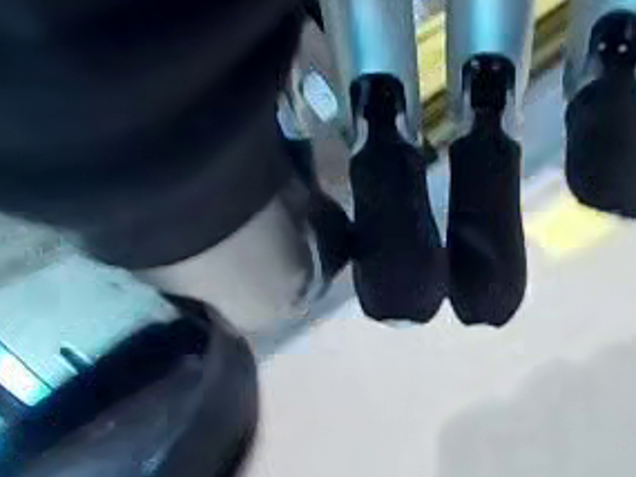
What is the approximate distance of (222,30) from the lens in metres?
0.072

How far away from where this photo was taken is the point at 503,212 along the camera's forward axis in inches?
4.95

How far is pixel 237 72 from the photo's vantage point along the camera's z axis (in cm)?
8.1

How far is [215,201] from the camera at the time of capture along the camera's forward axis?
9.6 centimetres

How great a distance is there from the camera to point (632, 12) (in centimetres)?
10.5

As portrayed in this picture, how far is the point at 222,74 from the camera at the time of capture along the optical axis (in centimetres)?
7.9

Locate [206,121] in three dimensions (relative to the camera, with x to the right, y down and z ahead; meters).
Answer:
(-0.013, -0.014, 0.082)

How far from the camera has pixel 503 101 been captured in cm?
13.1

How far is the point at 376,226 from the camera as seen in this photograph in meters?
0.121

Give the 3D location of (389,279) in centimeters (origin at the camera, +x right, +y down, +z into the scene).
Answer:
(1.2, 0.7, 11.7)

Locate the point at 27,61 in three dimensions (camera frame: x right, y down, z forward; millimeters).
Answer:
(-25, -16, 64)

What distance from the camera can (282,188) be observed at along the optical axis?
4.29 inches
